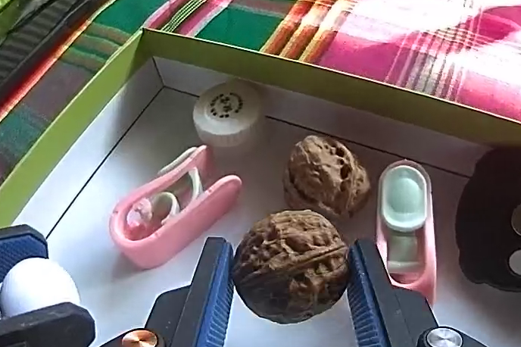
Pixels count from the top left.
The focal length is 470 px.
**Question:** In top-left-origin pixel coordinates, would checking whether the y of the pink clip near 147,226 exceeds the y of the white cap near 227,117 return true?
**Answer:** Yes

**Question:** Going straight to the pink clip from the white cap near 227,117, does the wrist move toward the image's left or right side?
**Answer:** Left

**Question:** After a quarter turn counterclockwise, is the white cap near 227,117 above or below the pink clip?
**Answer:** Above

**Question:** In image coordinates where y increases downward, which object has the smaller y value: the pink clip or the white cap near 227,117?
**Answer:** The white cap

